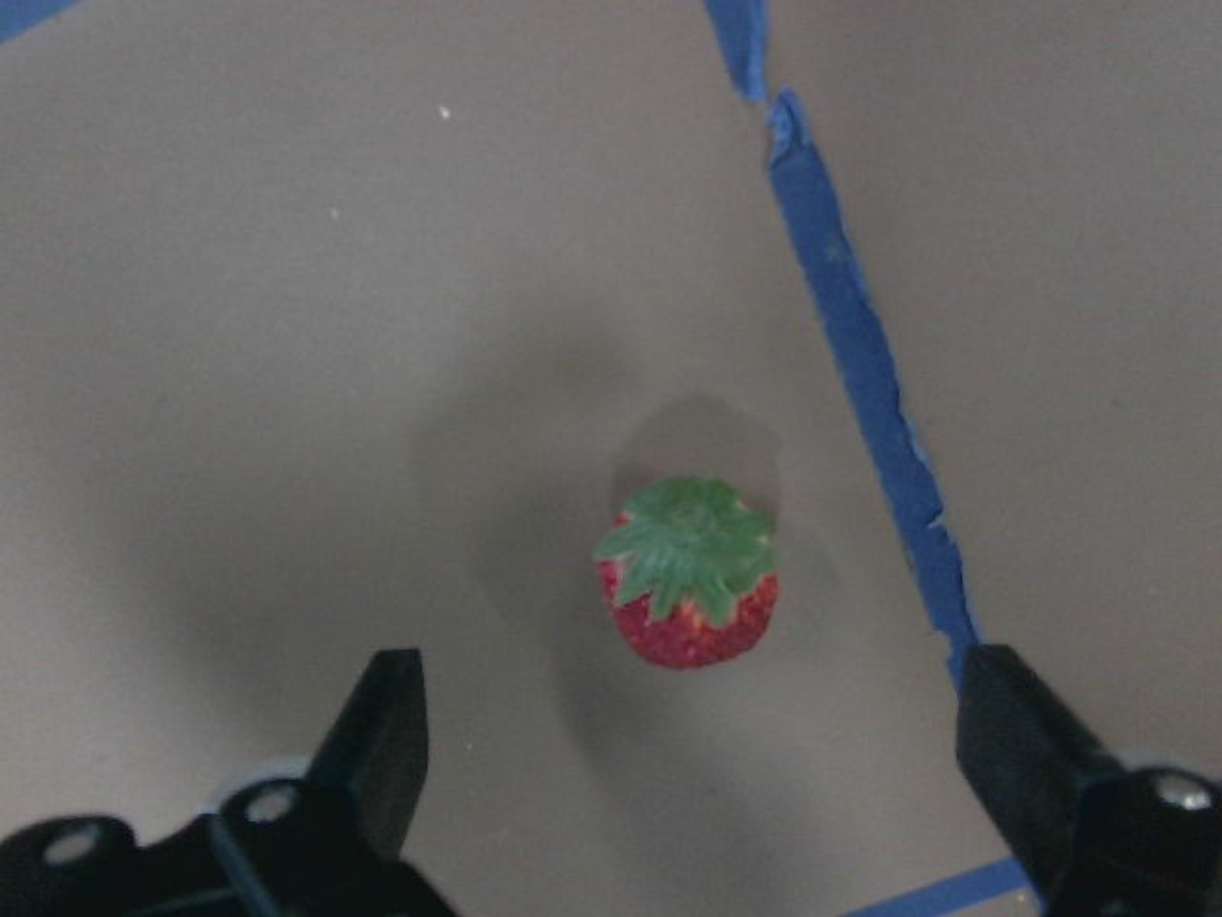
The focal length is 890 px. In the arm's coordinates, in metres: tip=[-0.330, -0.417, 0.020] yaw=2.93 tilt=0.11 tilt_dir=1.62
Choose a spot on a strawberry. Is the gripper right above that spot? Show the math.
Strawberry: at (684, 558)
Going straight down, the gripper lands at: (691, 672)
Error right in the picture ≈ -0.001 m
Error up in the picture ≈ 0.025 m
Picture right, in the arm's axes = (cos(yaw), sin(yaw)) = (cos(2.93), sin(2.93)) = (-0.978, 0.210)
Picture up, in the arm's axes = (-sin(yaw), cos(yaw)) = (-0.210, -0.978)
Move = error right * picture right + error up * picture up = -0.001 * (-0.978, 0.210) + 0.025 * (-0.210, -0.978) = (-0.004, -0.025) m
Target = tip + move = (-0.330, -0.417) + (-0.004, -0.025) = (-0.334, -0.442) m
Length of the move = sqrt((-0.004)^2 + (-0.025)^2) = 0.025 m
Lined up (within 0.02 m)? 0.025 >= 0.02, so no
